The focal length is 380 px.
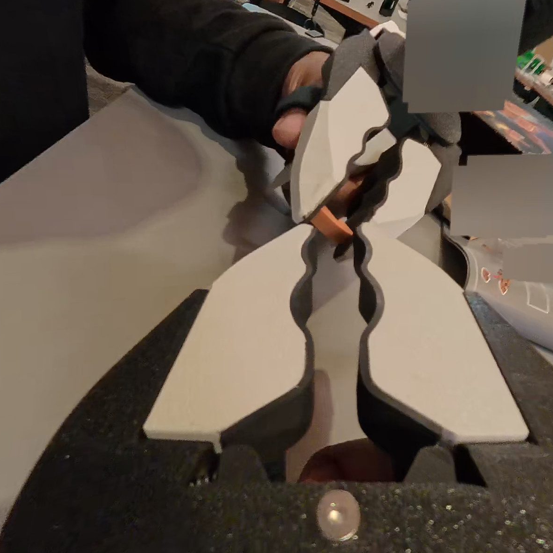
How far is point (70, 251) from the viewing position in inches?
8.46

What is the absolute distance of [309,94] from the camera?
182mm

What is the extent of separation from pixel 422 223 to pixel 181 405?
321 millimetres

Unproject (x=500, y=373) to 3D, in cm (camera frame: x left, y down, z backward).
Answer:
(-4.5, 1.9, -6.9)

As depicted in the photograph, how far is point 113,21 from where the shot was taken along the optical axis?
32.7 cm

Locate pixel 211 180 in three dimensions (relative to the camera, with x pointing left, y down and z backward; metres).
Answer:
(0.045, -0.073, -0.289)

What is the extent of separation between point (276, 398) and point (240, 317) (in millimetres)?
24

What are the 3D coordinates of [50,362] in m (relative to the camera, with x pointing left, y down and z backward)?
(0.090, 0.035, -0.175)

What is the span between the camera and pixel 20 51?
0.716 feet

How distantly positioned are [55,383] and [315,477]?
114 mm

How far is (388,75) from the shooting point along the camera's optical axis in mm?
181

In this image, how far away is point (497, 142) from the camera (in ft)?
1.38

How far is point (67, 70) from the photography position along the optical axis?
26.0cm

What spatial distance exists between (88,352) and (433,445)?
0.525ft

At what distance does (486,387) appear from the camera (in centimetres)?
6.7

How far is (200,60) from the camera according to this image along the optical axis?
308 mm
